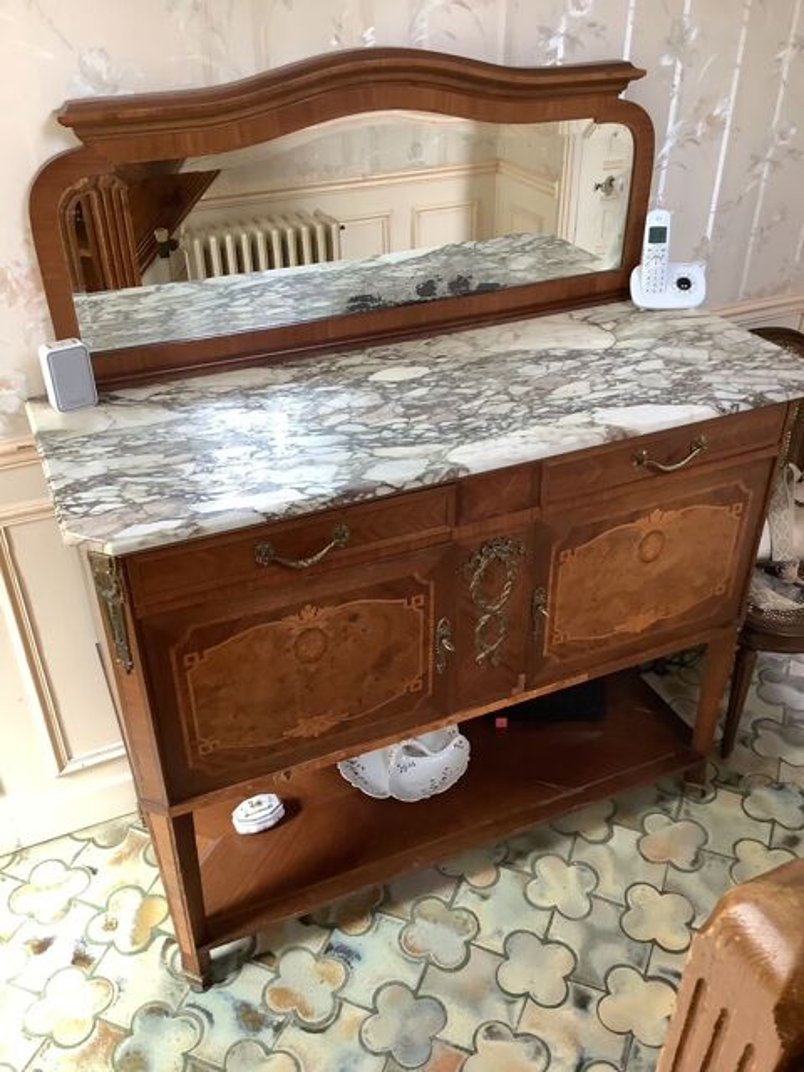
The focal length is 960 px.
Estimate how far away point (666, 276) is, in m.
1.722
